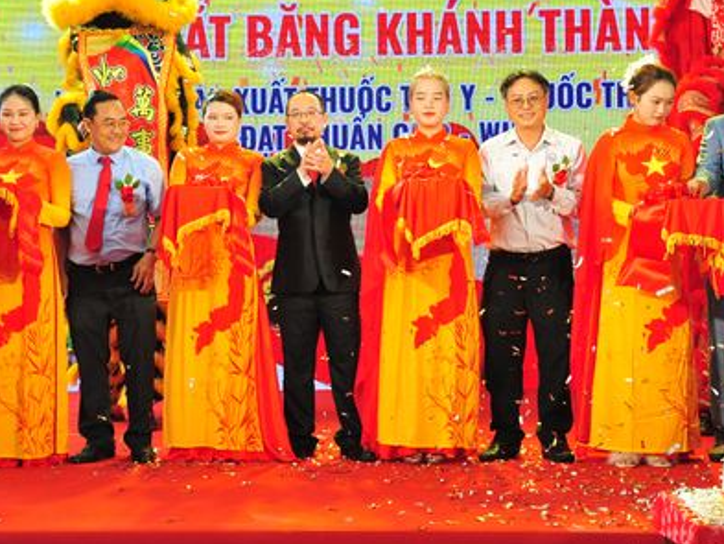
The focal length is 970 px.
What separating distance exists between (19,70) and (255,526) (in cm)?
419

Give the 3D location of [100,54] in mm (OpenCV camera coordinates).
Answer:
(-1309, -1088, 4826)

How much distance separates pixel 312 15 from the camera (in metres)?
6.02

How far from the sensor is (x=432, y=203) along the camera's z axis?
149 inches

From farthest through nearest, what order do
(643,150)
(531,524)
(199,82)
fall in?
(199,82), (643,150), (531,524)

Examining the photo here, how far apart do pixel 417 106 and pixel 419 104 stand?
0.01 m

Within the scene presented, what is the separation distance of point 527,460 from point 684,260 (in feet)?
3.23

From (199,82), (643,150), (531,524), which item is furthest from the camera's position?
(199,82)

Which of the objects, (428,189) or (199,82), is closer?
(428,189)

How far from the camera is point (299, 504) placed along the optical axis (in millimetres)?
3178

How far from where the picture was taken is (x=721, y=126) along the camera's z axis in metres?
3.88

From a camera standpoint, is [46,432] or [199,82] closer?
[46,432]

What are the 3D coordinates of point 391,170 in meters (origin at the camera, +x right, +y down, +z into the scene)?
(0.12, -0.41, 3.93)

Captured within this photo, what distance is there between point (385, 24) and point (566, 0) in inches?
44.0

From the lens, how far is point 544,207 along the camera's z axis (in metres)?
3.87

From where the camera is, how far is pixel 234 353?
390 cm

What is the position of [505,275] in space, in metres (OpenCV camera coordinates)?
(0.58, 0.01, 3.91)

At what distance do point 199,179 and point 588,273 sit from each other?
5.32ft

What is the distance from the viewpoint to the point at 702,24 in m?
4.51

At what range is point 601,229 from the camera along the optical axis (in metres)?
3.84

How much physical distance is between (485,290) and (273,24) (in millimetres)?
2835

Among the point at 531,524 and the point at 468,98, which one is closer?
the point at 531,524

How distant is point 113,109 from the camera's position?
13.3 feet
